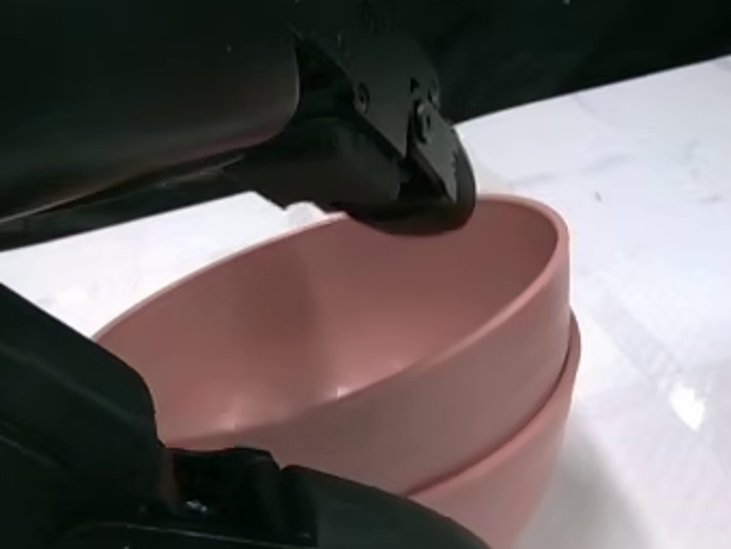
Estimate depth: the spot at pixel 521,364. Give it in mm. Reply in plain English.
Looks like 159 mm.
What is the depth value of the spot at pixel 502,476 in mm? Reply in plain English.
164 mm, roughly.
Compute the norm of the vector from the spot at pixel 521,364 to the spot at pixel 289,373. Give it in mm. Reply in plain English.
Straight line: 103 mm.
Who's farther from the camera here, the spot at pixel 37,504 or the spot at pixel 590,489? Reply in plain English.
The spot at pixel 590,489 is the more distant one.
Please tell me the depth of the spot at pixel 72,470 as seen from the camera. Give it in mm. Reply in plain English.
88 mm or so.
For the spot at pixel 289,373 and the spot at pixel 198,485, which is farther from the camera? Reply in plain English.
That would be the spot at pixel 289,373.
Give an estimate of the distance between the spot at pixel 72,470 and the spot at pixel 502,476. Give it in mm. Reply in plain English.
~97 mm
